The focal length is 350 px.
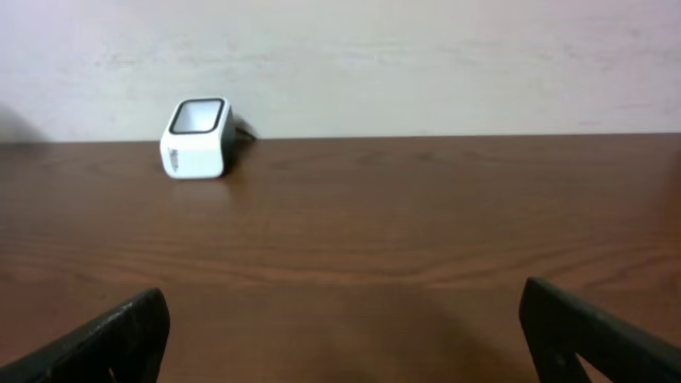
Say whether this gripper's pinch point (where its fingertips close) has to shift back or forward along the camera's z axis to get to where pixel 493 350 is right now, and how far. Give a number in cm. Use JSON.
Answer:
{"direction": "forward", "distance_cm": 16.2}

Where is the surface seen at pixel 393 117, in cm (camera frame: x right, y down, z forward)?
(9.5, -12.3, 58.9)

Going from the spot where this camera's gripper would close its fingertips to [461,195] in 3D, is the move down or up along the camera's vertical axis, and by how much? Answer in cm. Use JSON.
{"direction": "up", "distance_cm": 2.8}

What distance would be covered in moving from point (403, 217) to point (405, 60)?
0.272 metres

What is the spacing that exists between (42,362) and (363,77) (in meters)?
0.546

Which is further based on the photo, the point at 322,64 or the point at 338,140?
the point at 338,140

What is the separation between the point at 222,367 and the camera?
0.843 ft

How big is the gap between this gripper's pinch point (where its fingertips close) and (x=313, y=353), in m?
0.191

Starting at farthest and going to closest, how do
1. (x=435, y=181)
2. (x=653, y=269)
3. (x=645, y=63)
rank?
(x=645, y=63)
(x=435, y=181)
(x=653, y=269)

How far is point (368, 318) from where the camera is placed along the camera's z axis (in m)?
0.286

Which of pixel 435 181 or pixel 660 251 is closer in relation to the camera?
pixel 660 251

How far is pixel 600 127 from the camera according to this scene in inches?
22.62

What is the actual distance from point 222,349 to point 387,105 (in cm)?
44.3

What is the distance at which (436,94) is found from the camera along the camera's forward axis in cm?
56.3

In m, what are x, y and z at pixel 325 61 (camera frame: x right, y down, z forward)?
(-0.019, -0.204, 0.547)

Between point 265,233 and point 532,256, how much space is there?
27.9 centimetres

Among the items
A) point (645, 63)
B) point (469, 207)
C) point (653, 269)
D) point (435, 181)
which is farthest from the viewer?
point (645, 63)

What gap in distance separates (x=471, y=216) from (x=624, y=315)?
16.1 cm

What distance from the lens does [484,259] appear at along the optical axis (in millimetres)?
339

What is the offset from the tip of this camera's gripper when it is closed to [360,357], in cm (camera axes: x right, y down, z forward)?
(1.7, 9.1, 16.2)

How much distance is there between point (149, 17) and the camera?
52.9 cm

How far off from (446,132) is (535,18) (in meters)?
0.206

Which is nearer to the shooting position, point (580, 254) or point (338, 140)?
point (580, 254)

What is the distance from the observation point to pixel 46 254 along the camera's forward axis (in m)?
0.380

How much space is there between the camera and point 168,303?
1.023 ft

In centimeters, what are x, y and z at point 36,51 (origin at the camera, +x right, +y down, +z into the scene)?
(-49.8, -23.0, 56.7)

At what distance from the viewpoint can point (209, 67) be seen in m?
0.564
